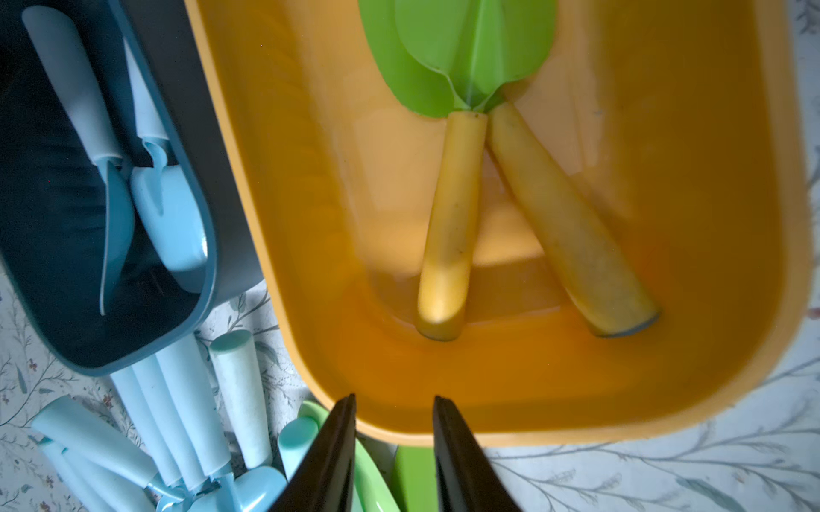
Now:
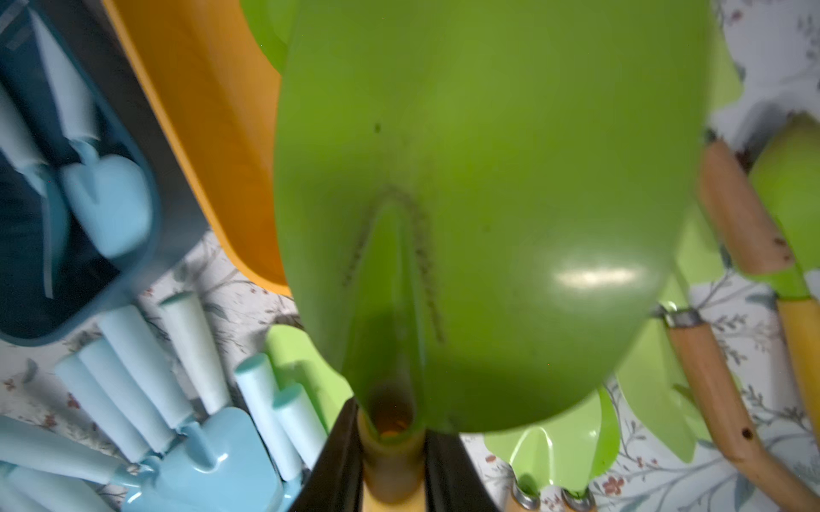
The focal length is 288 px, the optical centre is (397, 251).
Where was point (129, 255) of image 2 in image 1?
[190, 273]
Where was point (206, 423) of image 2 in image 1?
[241, 477]
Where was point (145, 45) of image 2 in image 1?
[226, 46]
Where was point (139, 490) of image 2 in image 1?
[171, 503]
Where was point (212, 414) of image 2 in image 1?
[250, 468]
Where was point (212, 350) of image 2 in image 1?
[259, 402]
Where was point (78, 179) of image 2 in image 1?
[146, 185]
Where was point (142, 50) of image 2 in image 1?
[221, 53]
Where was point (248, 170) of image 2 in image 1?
[330, 212]
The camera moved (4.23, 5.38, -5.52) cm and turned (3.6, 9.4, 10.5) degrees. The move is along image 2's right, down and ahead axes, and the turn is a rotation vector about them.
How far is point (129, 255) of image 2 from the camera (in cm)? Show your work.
Same point in image 1: (190, 273)
Lens distortion: small
Without the rotation = (190, 273) rotated by (-3.6, -9.4, -10.5) degrees = (116, 344)
Parallax in y = 344 - 255 = 89 px
Pixels from centre = 344 - 251 = 93 px
Depth = (focal length · move down - pixels from centre · move ahead) / parallax = (288 · 5.38 - 93 · (-5.52)) / 89 = (1549.44 - (-513.36)) / 89 = 2062.8 / 89 = 23.2 cm
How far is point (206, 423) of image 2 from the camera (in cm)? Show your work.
Same point in image 1: (241, 477)
Lens distortion: small, but non-square pixels can throw off triangulation
Depth ≈ 22.9 cm
